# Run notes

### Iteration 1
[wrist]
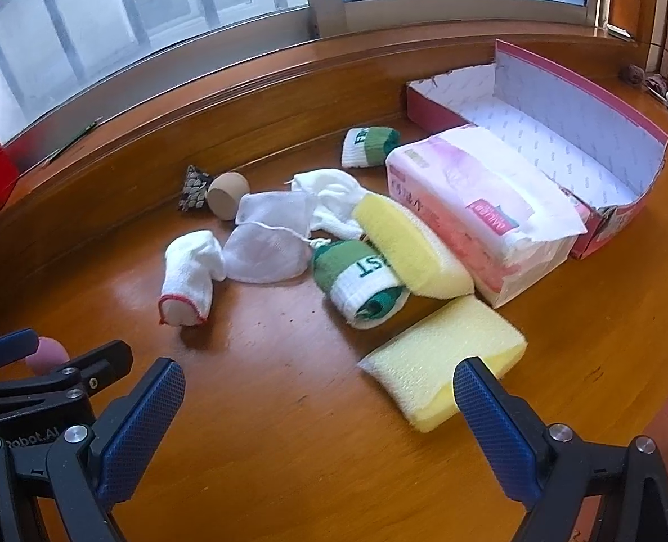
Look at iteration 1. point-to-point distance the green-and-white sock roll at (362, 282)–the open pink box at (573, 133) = 14 inches
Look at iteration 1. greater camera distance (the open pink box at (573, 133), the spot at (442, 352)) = the open pink box at (573, 133)

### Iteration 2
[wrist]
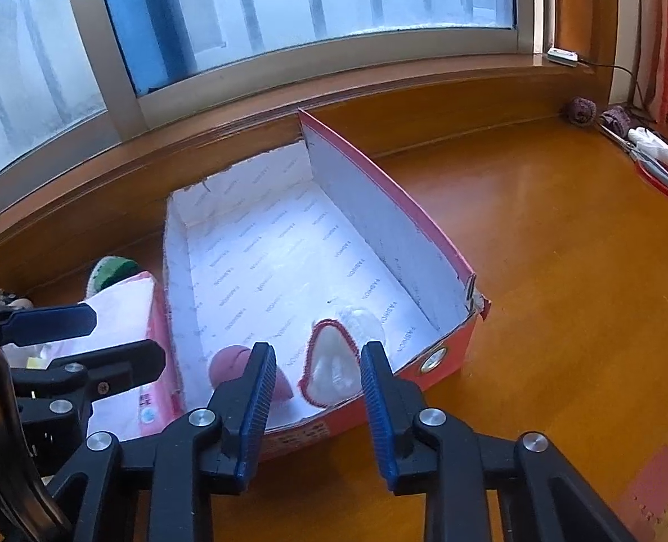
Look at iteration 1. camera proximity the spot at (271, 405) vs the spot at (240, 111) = the spot at (271, 405)
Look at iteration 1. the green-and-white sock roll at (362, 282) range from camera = 8 inches
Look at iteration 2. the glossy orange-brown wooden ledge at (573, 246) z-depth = 11 inches
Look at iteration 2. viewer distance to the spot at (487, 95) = 16 inches
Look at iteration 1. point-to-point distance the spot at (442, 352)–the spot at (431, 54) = 14 inches
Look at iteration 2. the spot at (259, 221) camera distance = 14 inches
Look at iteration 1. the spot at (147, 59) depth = 13 inches
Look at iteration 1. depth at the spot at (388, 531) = 6 inches
